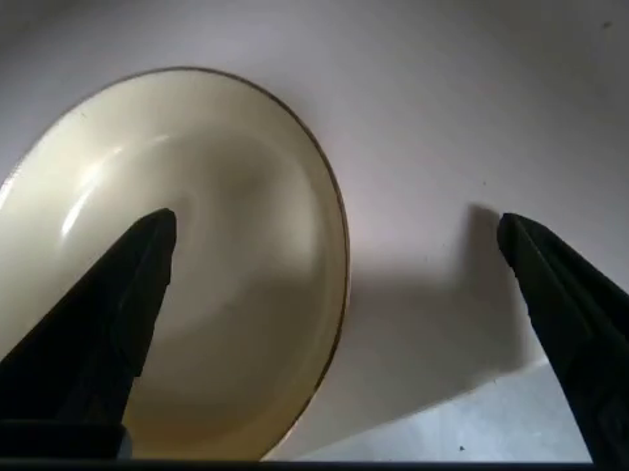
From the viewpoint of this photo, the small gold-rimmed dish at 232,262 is 16.8 cm away.
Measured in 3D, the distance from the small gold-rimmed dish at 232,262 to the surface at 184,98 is 6.7 cm.
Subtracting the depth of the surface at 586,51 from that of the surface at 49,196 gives 3.1 cm.
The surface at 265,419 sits 14.9 cm from the camera.
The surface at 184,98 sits 16.7 cm from the camera.
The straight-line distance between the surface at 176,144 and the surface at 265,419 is 11.2 cm.
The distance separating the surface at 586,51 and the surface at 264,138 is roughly 11.7 cm.
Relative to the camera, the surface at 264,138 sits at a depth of 16.3 cm.
